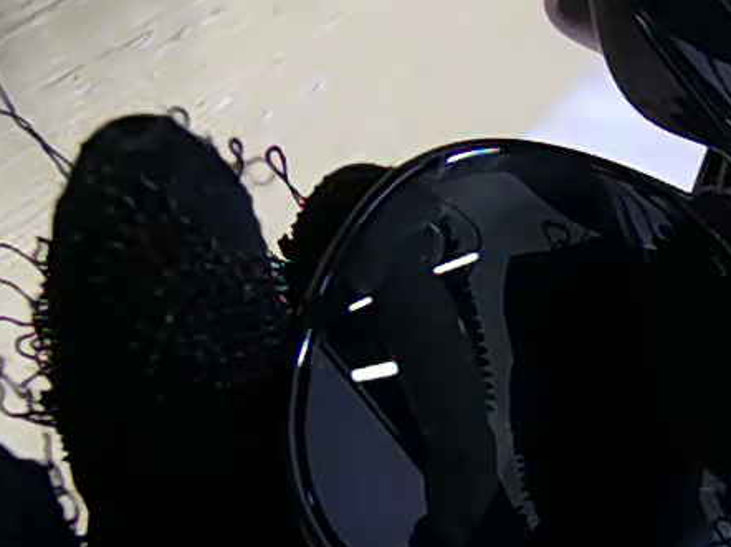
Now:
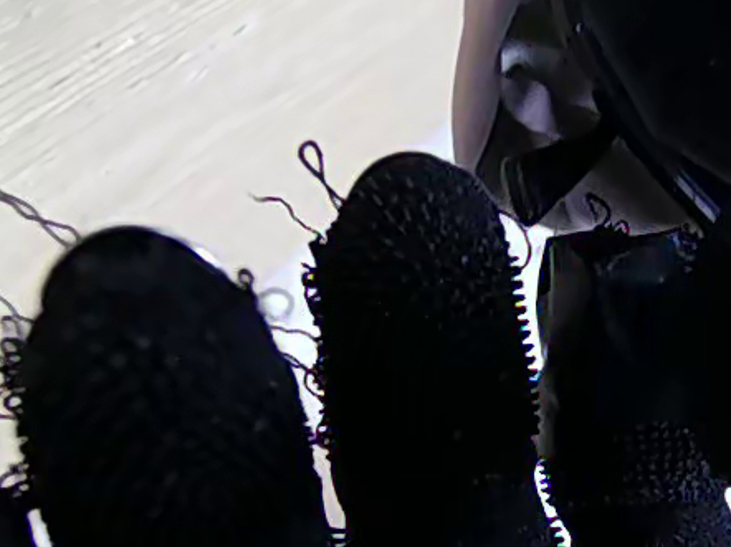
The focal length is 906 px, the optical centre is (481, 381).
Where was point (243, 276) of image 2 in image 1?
hidden
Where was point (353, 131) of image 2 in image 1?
hidden
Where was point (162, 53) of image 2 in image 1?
[254, 109]
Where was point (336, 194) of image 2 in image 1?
hidden
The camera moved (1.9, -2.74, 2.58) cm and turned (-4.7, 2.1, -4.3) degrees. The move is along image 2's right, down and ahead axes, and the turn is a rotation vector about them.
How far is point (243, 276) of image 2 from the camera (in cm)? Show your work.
Match in image 1: hidden, so can't triangulate
Depth ≈ 48.1 cm
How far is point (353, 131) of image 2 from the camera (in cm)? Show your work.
Match in image 1: hidden, so can't triangulate
Depth ≈ 50.3 cm
